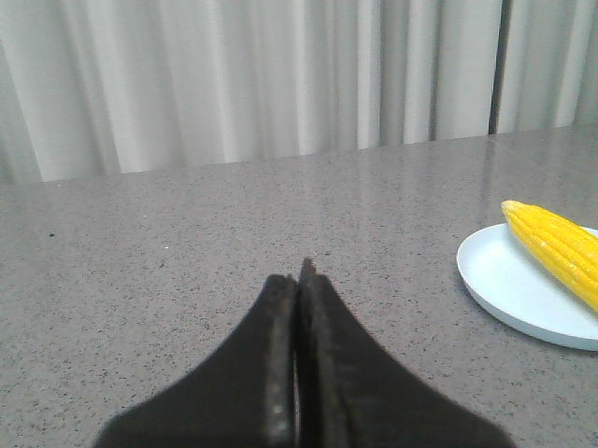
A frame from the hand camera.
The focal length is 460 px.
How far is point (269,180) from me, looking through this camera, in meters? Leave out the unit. 0.714
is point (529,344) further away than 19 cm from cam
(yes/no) yes
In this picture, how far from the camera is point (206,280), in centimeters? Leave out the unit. 47.3
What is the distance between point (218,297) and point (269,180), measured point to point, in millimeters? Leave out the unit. 299
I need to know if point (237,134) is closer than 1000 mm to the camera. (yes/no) yes
